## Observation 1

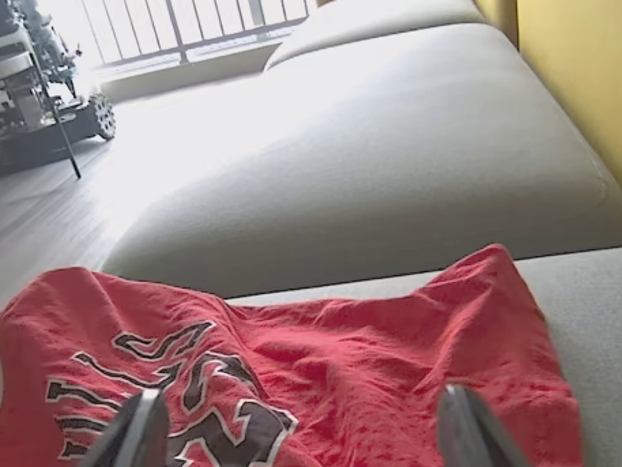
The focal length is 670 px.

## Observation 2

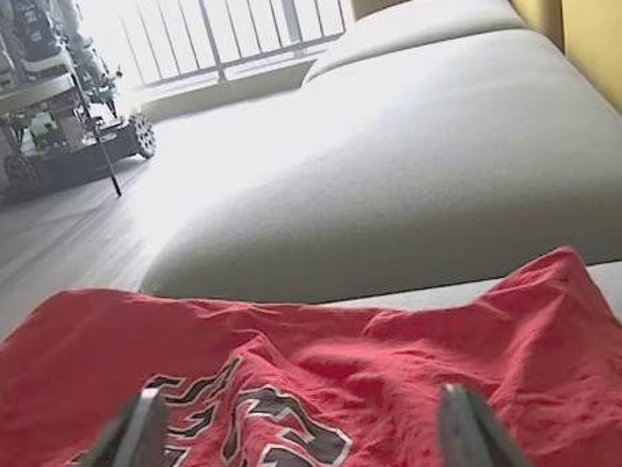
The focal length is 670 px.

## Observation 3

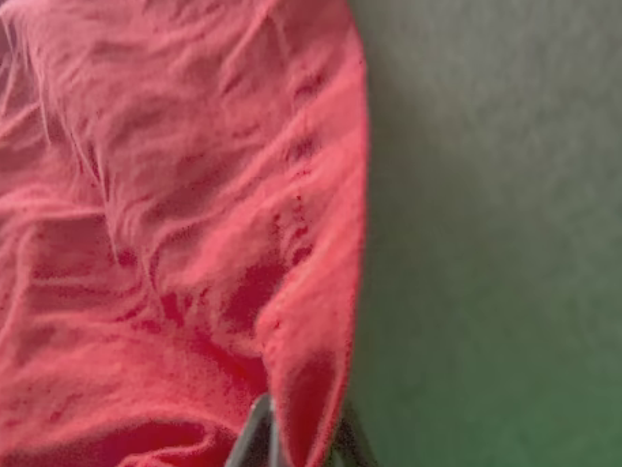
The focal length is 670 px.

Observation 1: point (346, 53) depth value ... 1362 mm
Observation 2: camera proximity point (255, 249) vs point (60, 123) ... Point (255, 249)
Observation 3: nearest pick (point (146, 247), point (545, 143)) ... Point (545, 143)
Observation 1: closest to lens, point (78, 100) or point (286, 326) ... Point (286, 326)
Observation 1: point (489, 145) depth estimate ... 730 mm
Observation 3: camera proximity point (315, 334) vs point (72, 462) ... Point (315, 334)
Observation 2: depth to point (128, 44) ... 3719 mm
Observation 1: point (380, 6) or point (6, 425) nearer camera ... Point (6, 425)
